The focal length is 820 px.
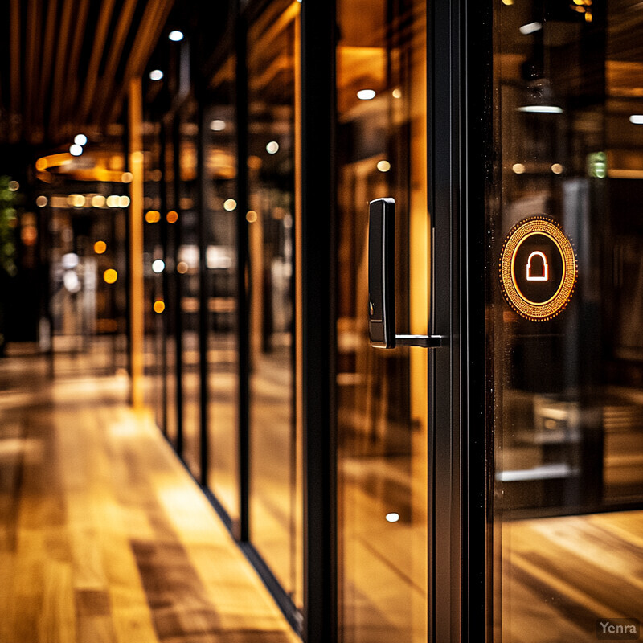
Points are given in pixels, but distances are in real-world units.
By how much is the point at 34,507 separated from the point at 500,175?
13.4ft

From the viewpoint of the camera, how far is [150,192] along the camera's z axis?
7949 mm

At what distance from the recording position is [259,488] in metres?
3.79

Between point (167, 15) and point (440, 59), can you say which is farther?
point (167, 15)

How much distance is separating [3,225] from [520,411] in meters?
12.4

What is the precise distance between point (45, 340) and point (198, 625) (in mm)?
11401

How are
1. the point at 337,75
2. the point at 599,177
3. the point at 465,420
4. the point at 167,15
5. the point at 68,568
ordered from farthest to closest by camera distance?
the point at 167,15, the point at 68,568, the point at 337,75, the point at 465,420, the point at 599,177

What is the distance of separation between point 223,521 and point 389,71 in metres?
2.94

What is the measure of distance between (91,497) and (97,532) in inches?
31.1

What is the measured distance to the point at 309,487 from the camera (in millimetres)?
2799

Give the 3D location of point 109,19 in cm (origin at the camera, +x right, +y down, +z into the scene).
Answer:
(-162, -230, 623)

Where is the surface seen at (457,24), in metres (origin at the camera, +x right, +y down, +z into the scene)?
(0.28, -0.61, 1.69)

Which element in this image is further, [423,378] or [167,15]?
[167,15]

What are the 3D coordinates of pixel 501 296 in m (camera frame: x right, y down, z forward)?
(0.35, -0.05, 1.57)

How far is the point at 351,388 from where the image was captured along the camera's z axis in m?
2.54

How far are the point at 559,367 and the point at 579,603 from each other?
0.39 m

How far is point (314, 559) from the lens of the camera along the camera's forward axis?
2.79m

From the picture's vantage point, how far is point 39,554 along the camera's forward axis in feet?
12.9

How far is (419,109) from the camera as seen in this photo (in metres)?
1.95

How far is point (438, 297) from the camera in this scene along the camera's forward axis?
5.82 ft

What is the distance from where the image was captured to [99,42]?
687 cm

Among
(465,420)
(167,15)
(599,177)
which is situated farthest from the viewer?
(167,15)

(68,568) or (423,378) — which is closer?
(423,378)
